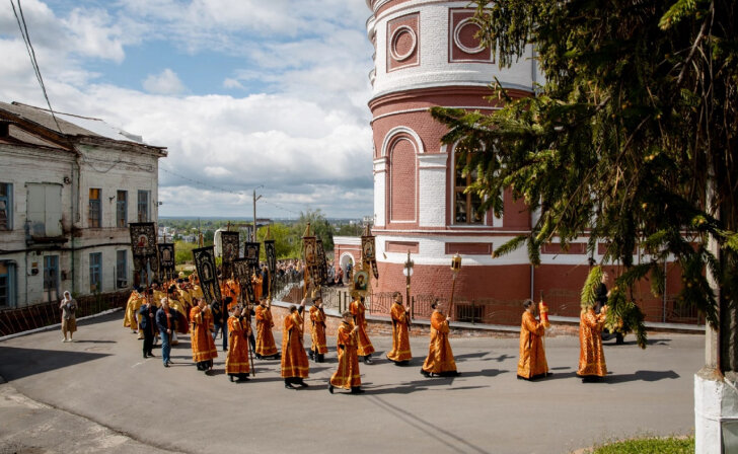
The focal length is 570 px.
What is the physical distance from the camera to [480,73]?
1877 centimetres

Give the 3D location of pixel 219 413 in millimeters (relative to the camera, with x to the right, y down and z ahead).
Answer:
(-2665, 3333, 10078)

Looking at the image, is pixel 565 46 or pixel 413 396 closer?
pixel 565 46

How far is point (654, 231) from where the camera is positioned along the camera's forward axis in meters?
5.46

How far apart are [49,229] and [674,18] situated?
2548 cm

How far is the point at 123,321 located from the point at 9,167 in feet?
27.4

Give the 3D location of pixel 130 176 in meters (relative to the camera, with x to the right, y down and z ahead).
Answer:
(-12.06, -2.53, 28.56)

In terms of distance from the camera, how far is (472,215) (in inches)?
752

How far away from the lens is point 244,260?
14719 millimetres

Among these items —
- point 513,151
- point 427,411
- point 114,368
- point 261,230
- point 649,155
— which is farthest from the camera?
point 261,230

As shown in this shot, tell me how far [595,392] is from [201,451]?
7.22 m

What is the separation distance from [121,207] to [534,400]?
24045 millimetres

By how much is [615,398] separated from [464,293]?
8743 mm

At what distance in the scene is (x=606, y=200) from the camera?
6.10 metres

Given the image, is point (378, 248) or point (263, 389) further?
point (378, 248)

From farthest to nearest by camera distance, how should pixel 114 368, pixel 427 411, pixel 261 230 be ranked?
pixel 261 230 > pixel 114 368 > pixel 427 411

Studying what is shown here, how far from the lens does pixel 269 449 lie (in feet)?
27.7

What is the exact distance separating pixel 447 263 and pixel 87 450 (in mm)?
12601

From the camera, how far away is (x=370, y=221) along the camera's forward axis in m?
19.7

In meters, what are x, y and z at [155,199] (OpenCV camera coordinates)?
(-11.49, -1.50, 30.44)

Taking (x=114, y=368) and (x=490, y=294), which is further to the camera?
(x=490, y=294)

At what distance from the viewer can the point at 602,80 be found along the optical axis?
18.3ft

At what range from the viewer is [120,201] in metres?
28.2
